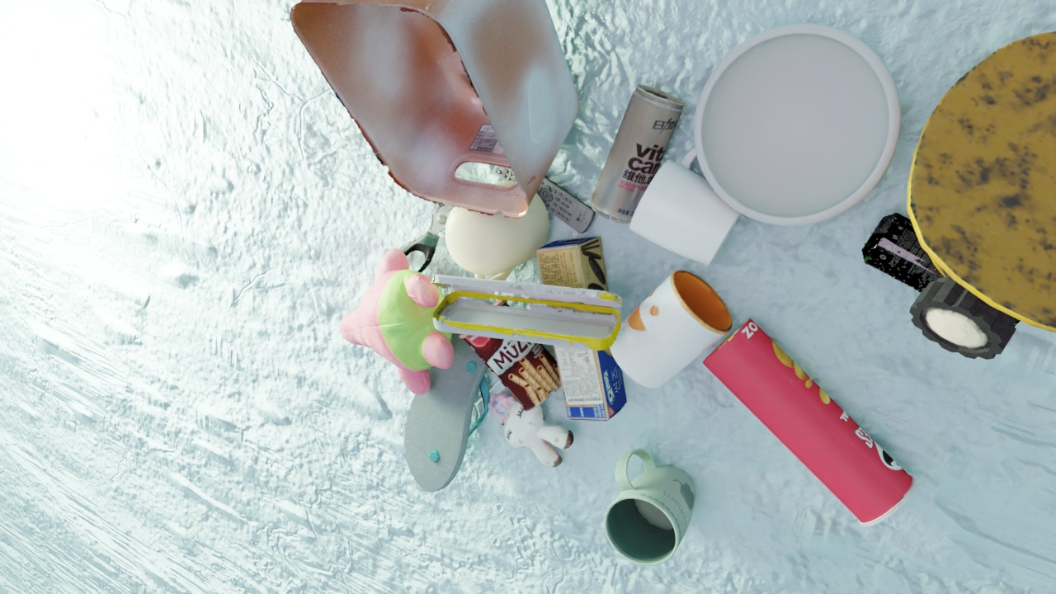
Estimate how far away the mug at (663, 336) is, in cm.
80.1
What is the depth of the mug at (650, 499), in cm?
85.0
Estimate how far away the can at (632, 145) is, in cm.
78.7
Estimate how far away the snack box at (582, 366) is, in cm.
86.7
